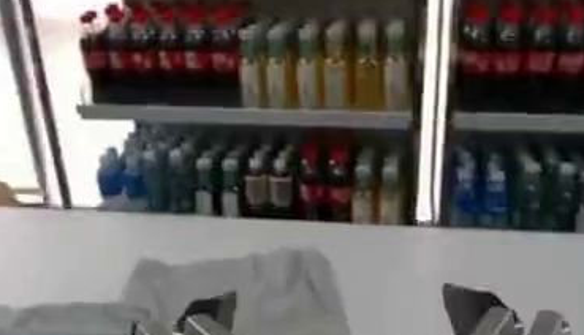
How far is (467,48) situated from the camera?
1.192m

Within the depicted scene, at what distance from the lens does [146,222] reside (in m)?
0.585

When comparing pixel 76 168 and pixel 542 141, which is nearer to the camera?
pixel 542 141

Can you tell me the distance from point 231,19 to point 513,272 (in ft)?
3.512

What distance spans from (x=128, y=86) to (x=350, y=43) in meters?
0.604

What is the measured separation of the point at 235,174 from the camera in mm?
1405

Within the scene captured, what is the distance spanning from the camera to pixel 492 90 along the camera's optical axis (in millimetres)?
1221

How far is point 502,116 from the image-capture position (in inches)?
45.92

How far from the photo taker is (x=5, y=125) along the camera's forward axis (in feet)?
7.595

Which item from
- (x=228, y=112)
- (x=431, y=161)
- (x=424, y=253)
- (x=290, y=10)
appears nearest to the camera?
(x=424, y=253)

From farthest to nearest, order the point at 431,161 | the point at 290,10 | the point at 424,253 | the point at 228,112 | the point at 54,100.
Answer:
1. the point at 54,100
2. the point at 290,10
3. the point at 228,112
4. the point at 431,161
5. the point at 424,253

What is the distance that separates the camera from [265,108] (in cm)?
134.3

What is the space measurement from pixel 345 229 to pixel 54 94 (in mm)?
1964

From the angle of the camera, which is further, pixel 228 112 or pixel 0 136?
pixel 0 136

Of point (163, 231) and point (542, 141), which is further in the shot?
point (542, 141)

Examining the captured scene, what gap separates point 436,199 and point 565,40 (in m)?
0.460

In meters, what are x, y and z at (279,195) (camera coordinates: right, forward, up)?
(-0.031, 1.379, -0.073)

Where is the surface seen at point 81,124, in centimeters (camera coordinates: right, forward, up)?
(-85.4, 221.1, 17.4)

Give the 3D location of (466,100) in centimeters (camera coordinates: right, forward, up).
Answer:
(41.1, 121.7, 15.8)

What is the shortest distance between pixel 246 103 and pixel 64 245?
84.6 cm

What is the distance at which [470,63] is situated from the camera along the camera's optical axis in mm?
1181

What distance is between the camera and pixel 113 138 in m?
2.200

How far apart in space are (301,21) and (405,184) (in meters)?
0.507
